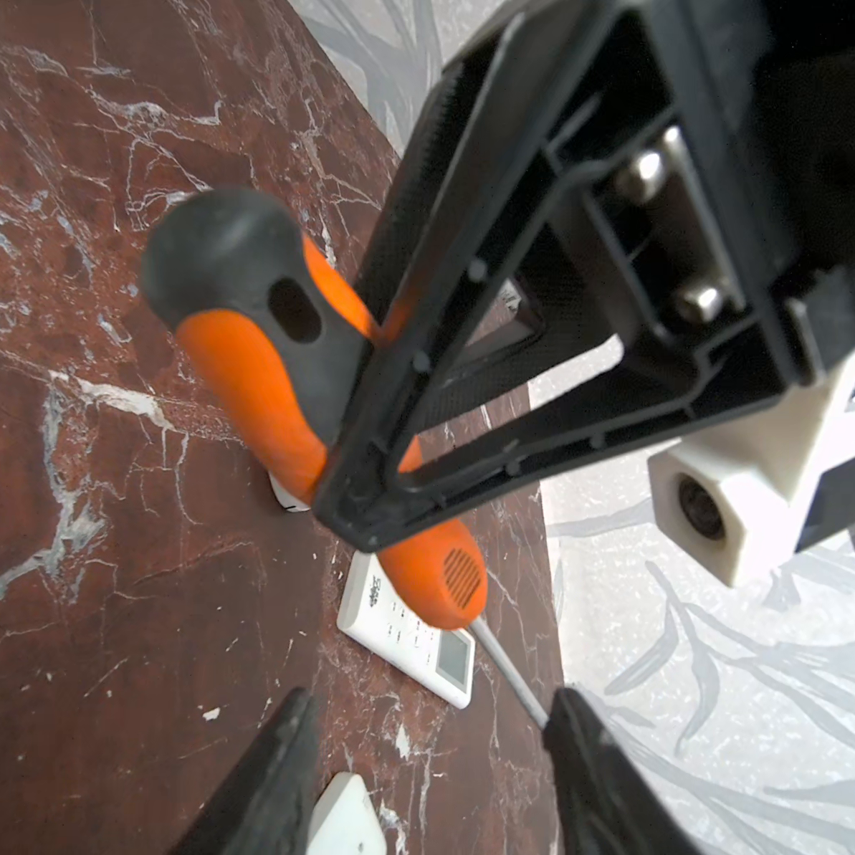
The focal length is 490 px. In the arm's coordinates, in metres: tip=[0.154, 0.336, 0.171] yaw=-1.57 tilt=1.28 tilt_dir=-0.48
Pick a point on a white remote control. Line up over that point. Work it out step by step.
White remote control: at (433, 652)
Going straight down, the gripper lands at: (31, 729)
Gap right in the picture ≈ 0.239 m
Gap up in the picture ≈ 0.050 m
Picture right, in the arm's axes = (cos(yaw), sin(yaw)) = (cos(-1.57), sin(-1.57)) = (0.001, -1.000)
Picture up, in the arm's axes = (-sin(yaw), cos(yaw)) = (1.000, 0.001)
Move = gap right · picture right + gap up · picture up = 0.239 · (0.001, -1.000) + 0.050 · (1.000, 0.001) = (0.050, -0.239) m
New position = tip + move = (0.154, 0.336) + (0.050, -0.239) = (0.204, 0.097) m
Distance to move = √(0.050² + (-0.239)²) = 0.244 m
Lined up before the move (within 0.02 m)? 0.244 ≥ 0.02, so no
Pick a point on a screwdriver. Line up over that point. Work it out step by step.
Screwdriver: at (275, 330)
Going straight down, the gripper lands at: (31, 729)
Gap right in the picture ≈ -0.056 m (as if seen from straight overhead; perspective puts the point's pixel right of the landing spot)
Gap up in the picture ≈ 0.044 m
Picture right, in the arm's axes = (cos(yaw), sin(yaw)) = (cos(-1.57), sin(-1.57)) = (0.001, -1.000)
Picture up, in the arm's axes = (-sin(yaw), cos(yaw)) = (1.000, 0.001)
Move = gap right · picture right + gap up · picture up = -0.056 · (0.001, -1.000) + 0.044 · (1.000, 0.001) = (0.044, 0.056) m
New position = tip + move = (0.154, 0.336) + (0.044, 0.056) = (0.198, 0.392) m
Distance to move = √(0.044² + 0.056²) = 0.071 m
Lined up before the move (within 0.02 m)? 0.071 ≥ 0.02, so no
